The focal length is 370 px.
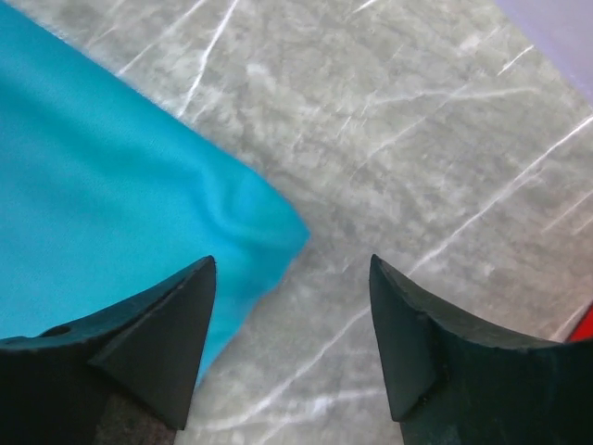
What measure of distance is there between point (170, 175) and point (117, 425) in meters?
0.13

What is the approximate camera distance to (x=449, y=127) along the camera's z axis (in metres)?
0.23

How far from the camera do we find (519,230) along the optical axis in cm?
24.7

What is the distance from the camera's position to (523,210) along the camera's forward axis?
9.67 inches

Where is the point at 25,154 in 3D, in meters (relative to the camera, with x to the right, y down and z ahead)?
(-0.132, -0.031, 0.171)

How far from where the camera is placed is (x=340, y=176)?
220mm

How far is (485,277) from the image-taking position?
24.7 cm

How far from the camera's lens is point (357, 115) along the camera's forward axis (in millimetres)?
217

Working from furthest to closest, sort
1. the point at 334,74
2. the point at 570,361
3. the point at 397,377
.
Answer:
the point at 334,74 → the point at 397,377 → the point at 570,361

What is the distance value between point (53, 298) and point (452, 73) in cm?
25.7

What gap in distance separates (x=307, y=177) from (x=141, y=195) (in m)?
0.09

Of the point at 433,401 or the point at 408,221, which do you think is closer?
the point at 433,401

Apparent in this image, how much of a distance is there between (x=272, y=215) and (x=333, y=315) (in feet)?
0.26

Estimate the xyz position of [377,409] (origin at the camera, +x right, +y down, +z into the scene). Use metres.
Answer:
(0.050, 0.127, 0.244)

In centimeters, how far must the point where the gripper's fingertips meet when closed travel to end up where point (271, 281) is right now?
6.7

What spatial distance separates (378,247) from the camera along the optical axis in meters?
0.23

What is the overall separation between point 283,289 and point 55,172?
135 mm

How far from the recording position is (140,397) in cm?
8.2

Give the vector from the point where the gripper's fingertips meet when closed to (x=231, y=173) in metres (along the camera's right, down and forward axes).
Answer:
(-0.032, -0.042, 0.036)

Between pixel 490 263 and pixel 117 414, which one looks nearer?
pixel 117 414

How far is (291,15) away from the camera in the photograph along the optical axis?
0.667ft

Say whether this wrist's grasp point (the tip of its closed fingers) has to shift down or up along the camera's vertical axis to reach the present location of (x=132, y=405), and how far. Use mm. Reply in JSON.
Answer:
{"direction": "down", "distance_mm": 22}

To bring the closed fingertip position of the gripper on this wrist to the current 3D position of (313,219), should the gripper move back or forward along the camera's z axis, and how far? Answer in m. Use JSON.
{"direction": "forward", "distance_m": 0.071}

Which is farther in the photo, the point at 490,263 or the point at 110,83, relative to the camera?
the point at 490,263

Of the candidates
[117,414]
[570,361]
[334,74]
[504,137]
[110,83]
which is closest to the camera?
[570,361]

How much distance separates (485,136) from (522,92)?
0.04 metres

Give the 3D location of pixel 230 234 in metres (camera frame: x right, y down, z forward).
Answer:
(-0.038, 0.007, 0.187)
